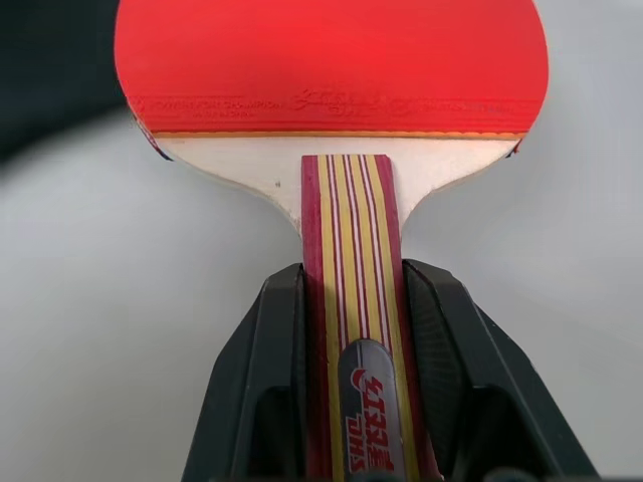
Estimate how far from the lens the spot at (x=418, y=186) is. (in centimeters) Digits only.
10.9
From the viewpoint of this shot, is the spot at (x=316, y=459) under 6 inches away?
yes
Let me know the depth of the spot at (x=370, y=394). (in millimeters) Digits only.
75
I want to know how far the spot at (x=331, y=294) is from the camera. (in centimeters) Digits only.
8.4
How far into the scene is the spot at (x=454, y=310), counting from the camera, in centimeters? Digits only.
6.9
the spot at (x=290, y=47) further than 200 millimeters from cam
no
